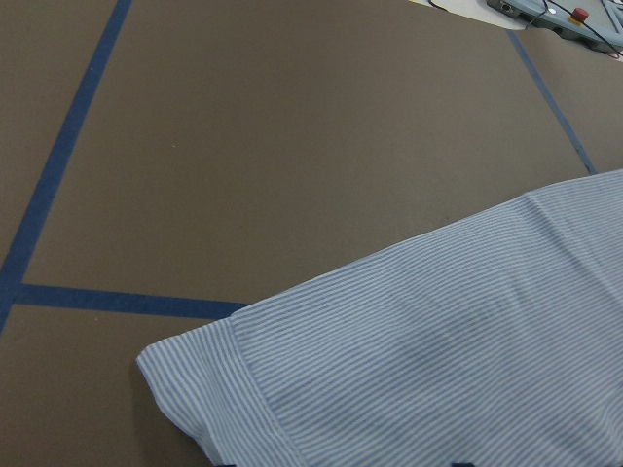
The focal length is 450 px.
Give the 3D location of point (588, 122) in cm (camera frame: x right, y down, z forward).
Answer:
(26.9, -11.1, 43.9)

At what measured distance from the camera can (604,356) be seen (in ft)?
0.865

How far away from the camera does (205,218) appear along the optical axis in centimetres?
24.3

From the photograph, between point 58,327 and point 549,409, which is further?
point 549,409

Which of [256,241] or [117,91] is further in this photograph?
[117,91]

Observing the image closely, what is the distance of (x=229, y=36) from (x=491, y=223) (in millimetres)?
242

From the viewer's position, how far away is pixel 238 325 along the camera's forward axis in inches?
8.29

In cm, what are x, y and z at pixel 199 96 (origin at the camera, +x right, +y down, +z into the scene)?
(-7.5, -9.3, 30.1)

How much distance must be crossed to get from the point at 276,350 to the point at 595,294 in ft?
0.718

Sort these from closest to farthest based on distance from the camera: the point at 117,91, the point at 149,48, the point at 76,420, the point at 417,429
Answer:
1. the point at 76,420
2. the point at 417,429
3. the point at 117,91
4. the point at 149,48

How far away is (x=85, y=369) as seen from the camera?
0.183m

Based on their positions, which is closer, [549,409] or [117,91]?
[549,409]

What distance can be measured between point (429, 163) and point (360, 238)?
0.100 m

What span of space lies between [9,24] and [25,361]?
233mm

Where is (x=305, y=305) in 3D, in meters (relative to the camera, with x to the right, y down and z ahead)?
(-0.003, 0.035, 0.227)

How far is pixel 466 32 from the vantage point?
1.585 ft

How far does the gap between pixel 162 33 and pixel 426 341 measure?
28.1cm

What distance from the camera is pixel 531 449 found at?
0.214m

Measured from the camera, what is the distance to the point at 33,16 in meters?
0.302

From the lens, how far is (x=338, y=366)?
21.1cm

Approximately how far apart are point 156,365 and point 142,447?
3.1cm

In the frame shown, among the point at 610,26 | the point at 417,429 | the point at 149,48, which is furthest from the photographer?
the point at 610,26

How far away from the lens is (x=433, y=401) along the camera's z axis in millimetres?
214
